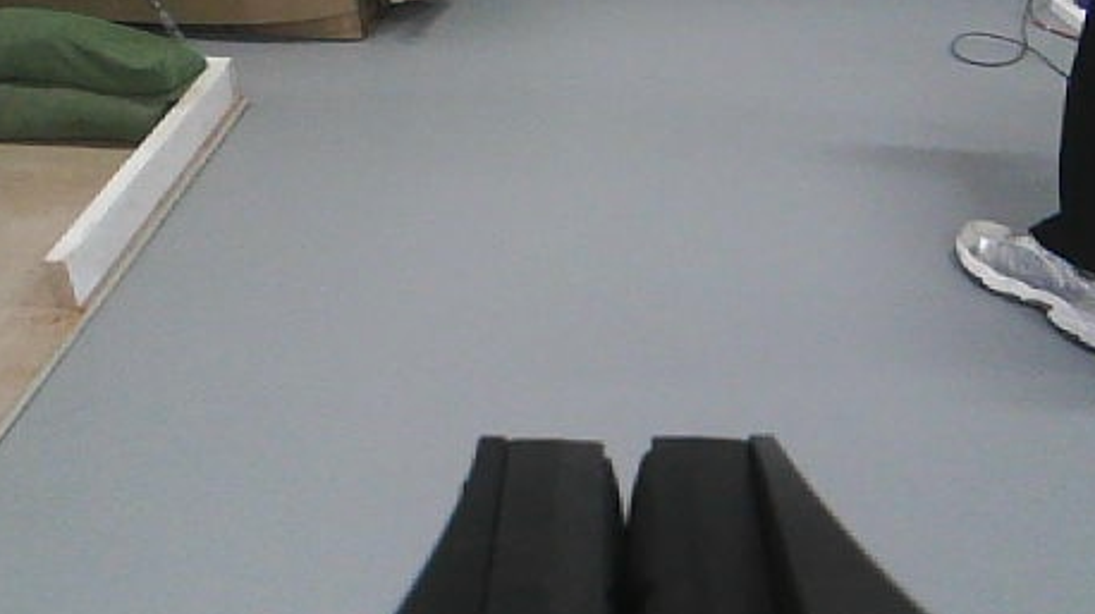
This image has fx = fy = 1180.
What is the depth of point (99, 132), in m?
2.011
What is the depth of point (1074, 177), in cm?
166.2
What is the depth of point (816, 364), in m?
1.601
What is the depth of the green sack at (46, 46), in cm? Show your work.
Physical span ~ 12.3 cm
Edges: (44, 81), (49, 10)
Span in the image = sqrt((49 - 44)**2 + (81 - 10)**2) = 71 px
Distance = focal length * physical span / span in the image = 1180 * 12.3 / 71 = 204.4 cm
